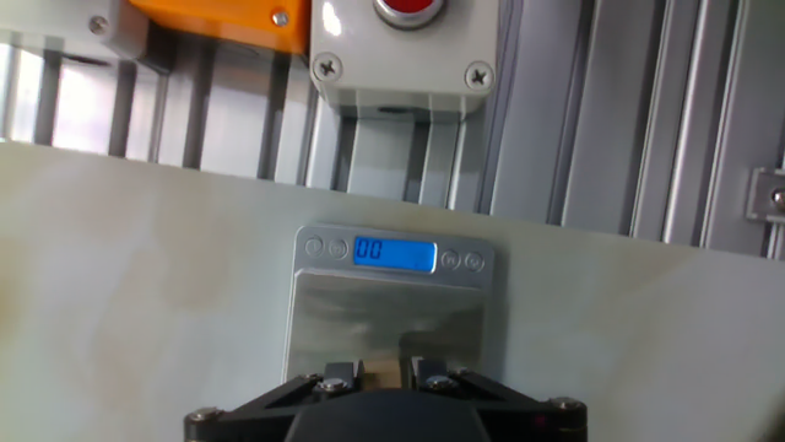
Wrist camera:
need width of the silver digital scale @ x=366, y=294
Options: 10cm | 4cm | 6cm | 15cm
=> 6cm
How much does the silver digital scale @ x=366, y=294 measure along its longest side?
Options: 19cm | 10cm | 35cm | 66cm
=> 10cm
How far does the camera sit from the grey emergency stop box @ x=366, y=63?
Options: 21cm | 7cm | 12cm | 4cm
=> 21cm
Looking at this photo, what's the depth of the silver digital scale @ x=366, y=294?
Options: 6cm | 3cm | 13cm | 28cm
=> 28cm
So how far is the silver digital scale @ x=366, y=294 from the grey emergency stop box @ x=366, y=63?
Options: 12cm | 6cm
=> 12cm
